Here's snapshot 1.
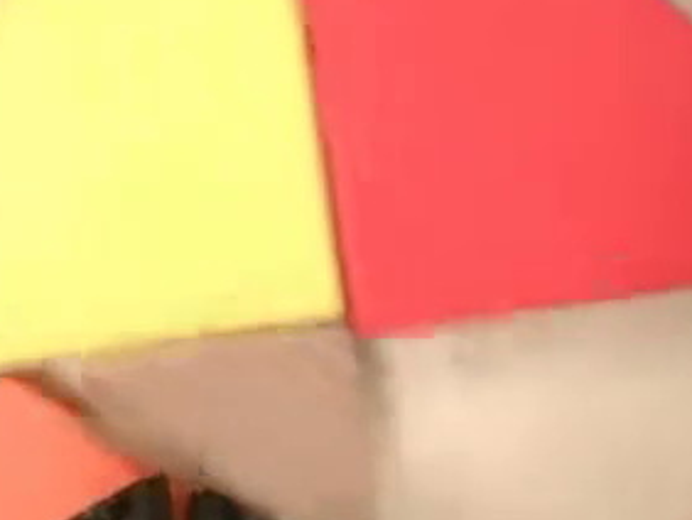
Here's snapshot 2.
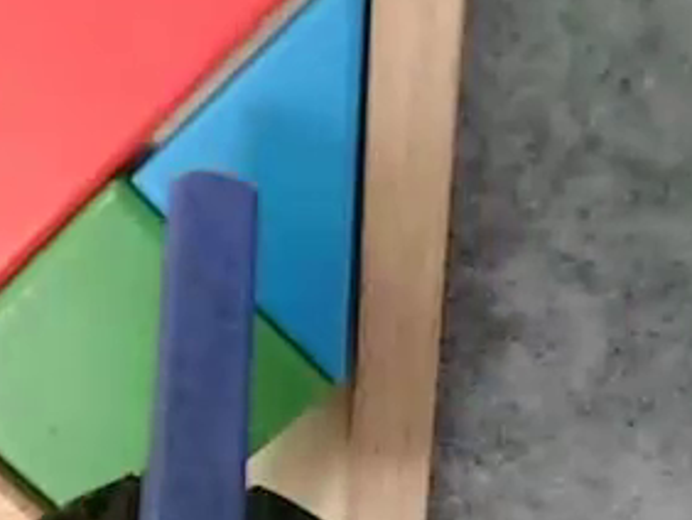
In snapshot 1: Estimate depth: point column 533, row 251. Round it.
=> ~5 inches
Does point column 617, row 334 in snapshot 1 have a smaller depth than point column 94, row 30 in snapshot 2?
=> no
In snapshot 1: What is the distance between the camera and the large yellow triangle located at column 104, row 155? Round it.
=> ~5 inches
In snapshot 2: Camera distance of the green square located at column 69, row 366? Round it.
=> ~5 inches
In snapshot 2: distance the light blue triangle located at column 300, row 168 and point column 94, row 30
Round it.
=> ~1 inch
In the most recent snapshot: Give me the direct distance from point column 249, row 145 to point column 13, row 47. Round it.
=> ~1 inch
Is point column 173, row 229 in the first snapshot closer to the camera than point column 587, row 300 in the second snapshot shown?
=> yes
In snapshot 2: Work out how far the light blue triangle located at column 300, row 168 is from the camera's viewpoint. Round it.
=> ~5 inches
